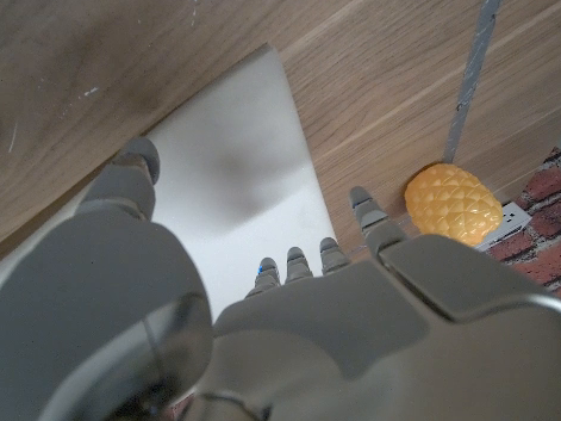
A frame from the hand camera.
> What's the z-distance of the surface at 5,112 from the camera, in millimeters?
133
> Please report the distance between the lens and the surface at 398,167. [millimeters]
338
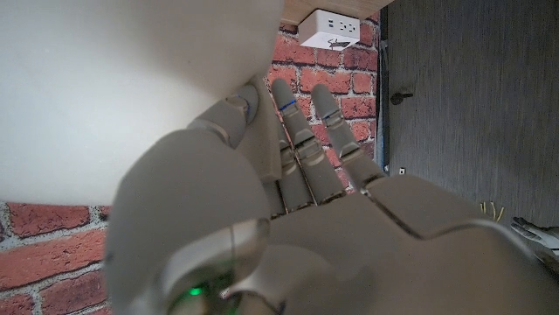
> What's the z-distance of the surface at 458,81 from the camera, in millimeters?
1161
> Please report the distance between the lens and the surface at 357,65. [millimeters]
604
